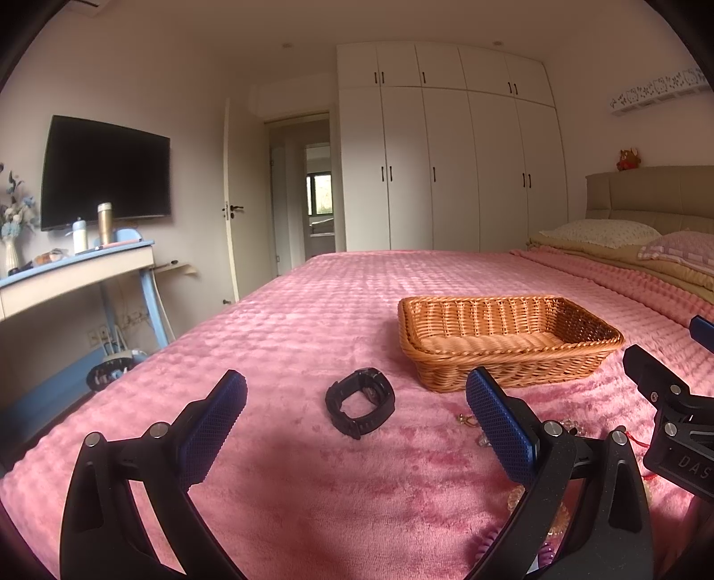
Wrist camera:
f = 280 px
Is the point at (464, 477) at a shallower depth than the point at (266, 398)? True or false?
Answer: True.
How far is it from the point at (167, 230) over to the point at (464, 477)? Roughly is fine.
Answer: Approx. 196 centimetres.
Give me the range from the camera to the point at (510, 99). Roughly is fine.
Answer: Approx. 170 centimetres.
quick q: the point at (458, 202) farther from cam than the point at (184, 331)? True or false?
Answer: True.
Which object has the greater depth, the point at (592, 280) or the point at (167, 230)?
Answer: The point at (167, 230).
